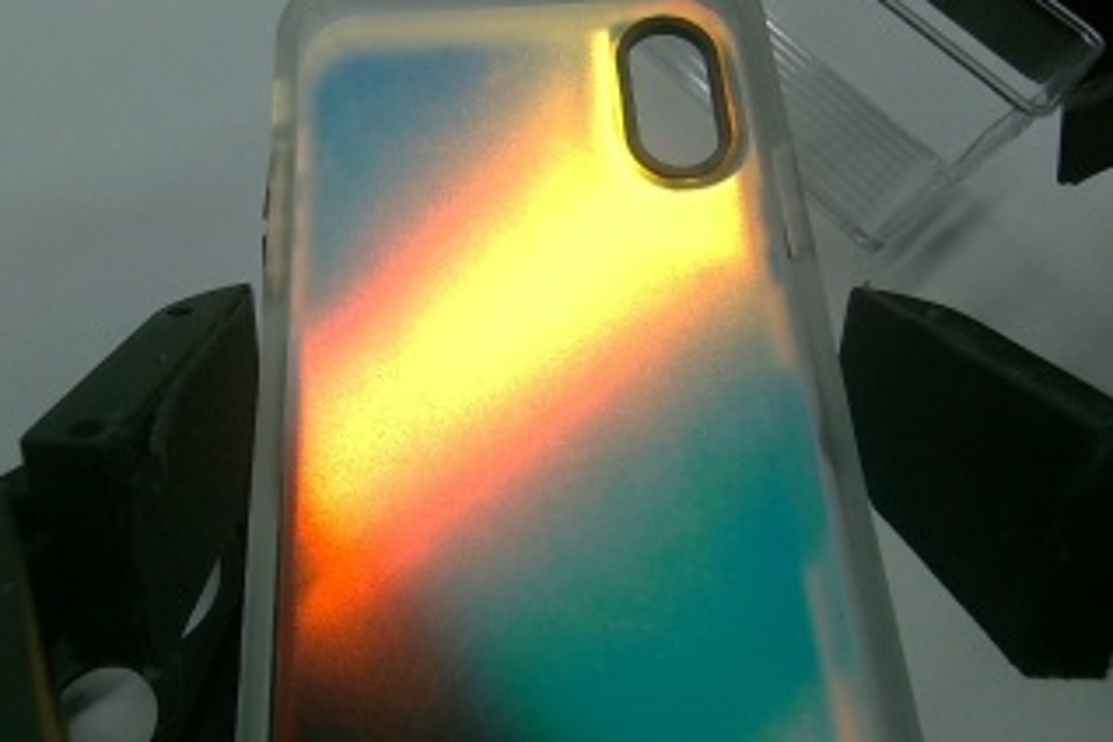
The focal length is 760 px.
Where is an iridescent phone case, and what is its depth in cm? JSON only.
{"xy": [565, 544], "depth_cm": 8.1}
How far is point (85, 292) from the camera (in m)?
0.183
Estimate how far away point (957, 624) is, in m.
0.208
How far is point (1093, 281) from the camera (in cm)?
32.5
